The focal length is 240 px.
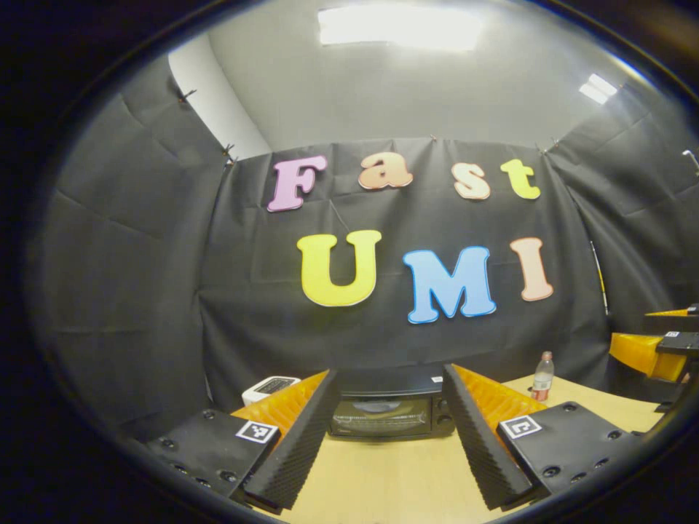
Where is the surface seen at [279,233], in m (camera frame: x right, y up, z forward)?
(-0.334, 0.153, 1.057)

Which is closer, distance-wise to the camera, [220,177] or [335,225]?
[335,225]

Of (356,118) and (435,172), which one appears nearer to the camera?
(435,172)

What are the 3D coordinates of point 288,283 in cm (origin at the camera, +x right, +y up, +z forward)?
(-25.9, -10.1, 95.9)

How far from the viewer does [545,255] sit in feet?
2.59

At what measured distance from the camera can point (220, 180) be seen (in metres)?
1.23

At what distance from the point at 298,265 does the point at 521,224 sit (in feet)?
3.46

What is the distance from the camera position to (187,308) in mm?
844

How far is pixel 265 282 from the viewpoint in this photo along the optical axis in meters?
0.98

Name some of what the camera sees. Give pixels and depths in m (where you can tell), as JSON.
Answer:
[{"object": "toaster", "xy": [269, 387], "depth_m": 0.609}, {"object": "black electric oven", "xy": [387, 413], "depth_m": 0.473}, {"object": "wooden table", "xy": [390, 480]}, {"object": "plastic bottle", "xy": [542, 377], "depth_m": 0.456}]

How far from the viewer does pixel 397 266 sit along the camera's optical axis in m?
0.92

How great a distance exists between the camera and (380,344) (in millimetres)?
838

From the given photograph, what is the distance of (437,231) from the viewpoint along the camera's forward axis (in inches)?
37.26

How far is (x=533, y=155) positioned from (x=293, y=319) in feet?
5.37

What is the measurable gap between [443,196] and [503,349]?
0.83 m

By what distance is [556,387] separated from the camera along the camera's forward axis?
46.1 cm

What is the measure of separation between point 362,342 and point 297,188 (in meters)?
0.92

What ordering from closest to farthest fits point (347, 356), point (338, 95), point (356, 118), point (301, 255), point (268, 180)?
1. point (347, 356)
2. point (301, 255)
3. point (268, 180)
4. point (338, 95)
5. point (356, 118)
